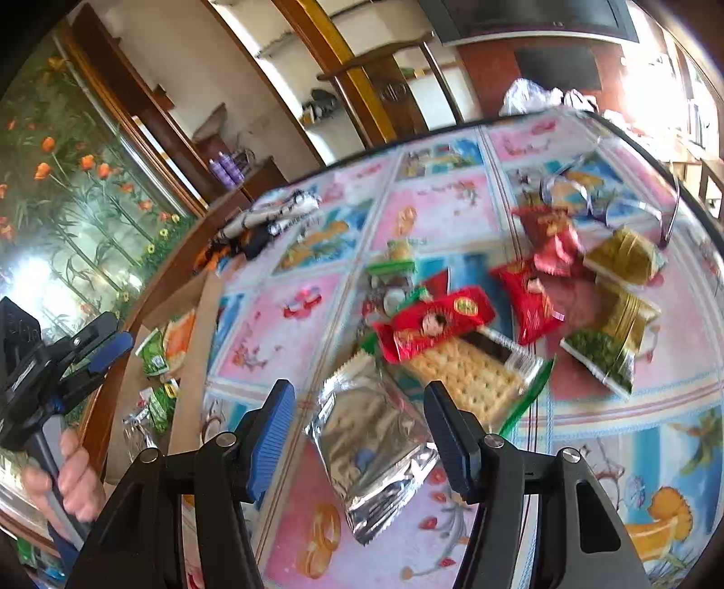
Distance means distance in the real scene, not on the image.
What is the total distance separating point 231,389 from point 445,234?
0.824ft

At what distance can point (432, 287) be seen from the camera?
208 millimetres

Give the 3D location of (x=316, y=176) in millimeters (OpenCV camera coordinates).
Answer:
(-91, -301, 560)

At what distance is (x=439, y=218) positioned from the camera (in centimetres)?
25.8

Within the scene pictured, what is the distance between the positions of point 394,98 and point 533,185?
2.729 ft

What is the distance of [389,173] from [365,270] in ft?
0.716

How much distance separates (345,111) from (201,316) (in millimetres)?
1343

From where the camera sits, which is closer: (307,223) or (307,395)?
(307,395)

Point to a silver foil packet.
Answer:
(374, 443)

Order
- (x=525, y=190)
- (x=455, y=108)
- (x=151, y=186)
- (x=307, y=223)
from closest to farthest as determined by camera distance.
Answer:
1. (x=525, y=190)
2. (x=307, y=223)
3. (x=455, y=108)
4. (x=151, y=186)

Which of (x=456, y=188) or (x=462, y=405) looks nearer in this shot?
(x=462, y=405)

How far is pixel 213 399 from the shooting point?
0.250 meters

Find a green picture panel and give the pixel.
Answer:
[597,353]

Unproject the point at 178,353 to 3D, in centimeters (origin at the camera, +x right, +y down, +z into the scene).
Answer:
(-22.2, 5.0, 29.1)

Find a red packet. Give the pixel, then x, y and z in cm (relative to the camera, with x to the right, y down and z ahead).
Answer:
(429, 325), at (3.8, 0.7, 14.4)

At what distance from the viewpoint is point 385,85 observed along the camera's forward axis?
74.8 cm

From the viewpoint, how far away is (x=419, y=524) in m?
0.112

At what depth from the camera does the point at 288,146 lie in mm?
1449

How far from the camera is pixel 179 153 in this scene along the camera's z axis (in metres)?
1.180

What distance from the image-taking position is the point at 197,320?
29.3 cm
